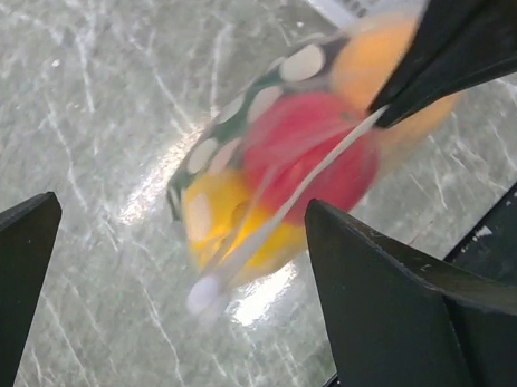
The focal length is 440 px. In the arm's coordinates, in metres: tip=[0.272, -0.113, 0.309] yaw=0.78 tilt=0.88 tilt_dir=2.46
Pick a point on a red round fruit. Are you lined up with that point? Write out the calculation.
Red round fruit: pixel (291, 137)
Going straight down, the gripper lands at: (217, 184)
Error right in the picture: about 0.045 m
Error up in the picture: about 0.029 m
Picture right, in the arm's axes = (cos(yaw), sin(yaw)) = (cos(0.78), sin(0.78)) = (0.711, 0.703)
Picture up, in the arm's axes = (-sin(yaw), cos(yaw)) = (-0.703, 0.711)
Move = error right * picture right + error up * picture up = 0.045 * (0.711, 0.703) + 0.029 * (-0.703, 0.711) = (0.012, 0.052) m
Target = tip + move = (0.272, -0.113) + (0.012, 0.052) = (0.284, -0.061) m
Distance to move = sqrt(0.012^2 + 0.052^2) = 0.053 m
Lined up (within 0.02 m)? 0.053 >= 0.02, so no
